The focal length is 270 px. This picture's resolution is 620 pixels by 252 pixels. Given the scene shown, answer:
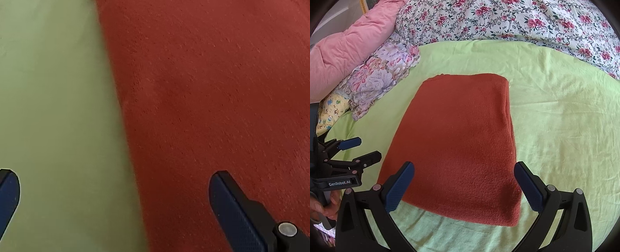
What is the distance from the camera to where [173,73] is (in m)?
0.20

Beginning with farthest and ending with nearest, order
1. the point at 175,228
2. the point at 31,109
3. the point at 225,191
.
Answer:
1. the point at 31,109
2. the point at 175,228
3. the point at 225,191

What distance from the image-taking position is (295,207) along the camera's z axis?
158 millimetres

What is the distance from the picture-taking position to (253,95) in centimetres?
18.7

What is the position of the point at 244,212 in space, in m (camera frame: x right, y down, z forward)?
(0.031, 0.030, 0.087)

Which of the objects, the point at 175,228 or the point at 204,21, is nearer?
the point at 175,228

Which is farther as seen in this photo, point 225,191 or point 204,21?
point 204,21

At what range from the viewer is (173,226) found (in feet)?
0.52

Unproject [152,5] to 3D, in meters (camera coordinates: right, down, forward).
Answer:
(0.000, -0.105, 0.223)

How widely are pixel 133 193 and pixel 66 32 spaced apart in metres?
0.16

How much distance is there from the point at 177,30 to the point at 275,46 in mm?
84

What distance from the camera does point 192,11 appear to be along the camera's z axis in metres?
0.22

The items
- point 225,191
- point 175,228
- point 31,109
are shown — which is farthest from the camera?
point 31,109

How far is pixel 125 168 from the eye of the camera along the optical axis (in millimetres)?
197

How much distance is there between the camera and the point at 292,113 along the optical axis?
0.18m

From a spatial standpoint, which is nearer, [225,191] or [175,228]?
[225,191]

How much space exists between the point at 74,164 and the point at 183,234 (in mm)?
94

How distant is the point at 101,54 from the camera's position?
236 mm

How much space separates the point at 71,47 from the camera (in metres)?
0.24

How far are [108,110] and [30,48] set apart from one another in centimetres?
10.4

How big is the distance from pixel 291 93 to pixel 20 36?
25.2cm

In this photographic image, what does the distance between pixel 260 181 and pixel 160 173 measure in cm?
6.5

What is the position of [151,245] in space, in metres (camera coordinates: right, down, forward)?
(0.000, 0.075, 0.160)
